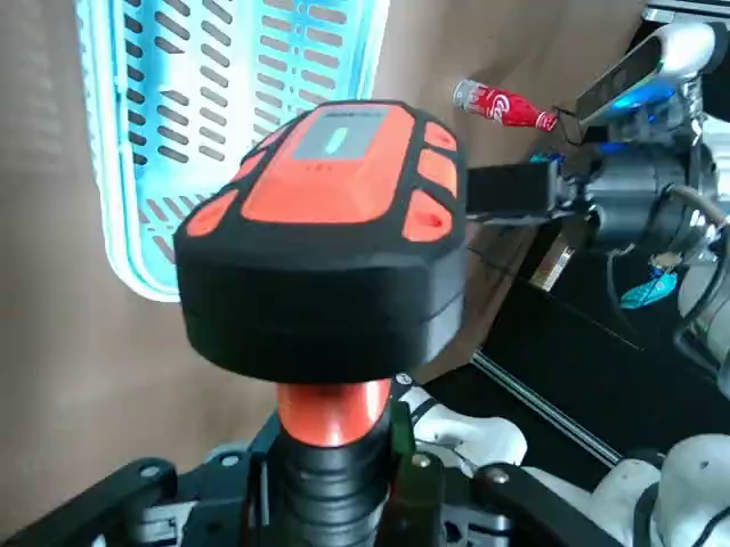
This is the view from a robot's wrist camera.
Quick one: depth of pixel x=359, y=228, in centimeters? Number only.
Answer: 8.5
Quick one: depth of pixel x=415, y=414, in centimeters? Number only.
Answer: 87.2
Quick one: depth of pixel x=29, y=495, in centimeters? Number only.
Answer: 60.3
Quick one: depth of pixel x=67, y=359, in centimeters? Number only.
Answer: 54.4
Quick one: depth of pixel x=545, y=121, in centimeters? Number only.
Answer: 72.6
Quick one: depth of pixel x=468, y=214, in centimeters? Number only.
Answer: 31.1
